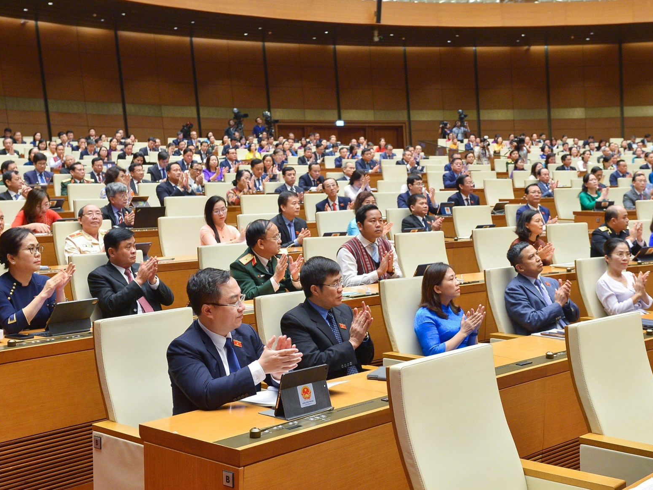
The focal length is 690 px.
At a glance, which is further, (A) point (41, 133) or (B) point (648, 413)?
(A) point (41, 133)

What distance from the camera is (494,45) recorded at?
16.7 metres

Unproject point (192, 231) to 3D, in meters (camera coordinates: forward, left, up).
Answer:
(4.79, 0.92, 0.10)

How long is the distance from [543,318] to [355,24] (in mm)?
11758

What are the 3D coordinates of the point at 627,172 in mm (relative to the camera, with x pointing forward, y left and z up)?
(9215, -4107, 985)

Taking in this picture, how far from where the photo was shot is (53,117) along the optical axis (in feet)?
45.9

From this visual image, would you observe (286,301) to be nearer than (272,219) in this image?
Yes

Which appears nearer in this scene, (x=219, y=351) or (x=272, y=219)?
(x=219, y=351)

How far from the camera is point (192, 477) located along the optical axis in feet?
5.48

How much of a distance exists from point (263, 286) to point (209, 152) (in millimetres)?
6221

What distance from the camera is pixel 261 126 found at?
1261 cm

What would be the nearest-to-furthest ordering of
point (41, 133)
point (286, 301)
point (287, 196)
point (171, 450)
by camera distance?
point (171, 450) < point (286, 301) < point (287, 196) < point (41, 133)

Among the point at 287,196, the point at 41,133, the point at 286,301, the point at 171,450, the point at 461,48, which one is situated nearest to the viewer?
the point at 171,450

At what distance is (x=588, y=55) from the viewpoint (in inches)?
665

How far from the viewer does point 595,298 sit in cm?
357

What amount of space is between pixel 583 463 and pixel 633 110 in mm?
16998

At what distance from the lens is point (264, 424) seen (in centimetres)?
176

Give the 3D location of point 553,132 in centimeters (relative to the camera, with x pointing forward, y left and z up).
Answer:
(1719, -575, 286)

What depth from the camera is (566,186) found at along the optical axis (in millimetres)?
8671

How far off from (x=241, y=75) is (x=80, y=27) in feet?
11.6

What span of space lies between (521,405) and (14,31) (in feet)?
45.6

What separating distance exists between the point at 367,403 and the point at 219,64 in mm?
14706

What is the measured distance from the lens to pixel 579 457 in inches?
90.5
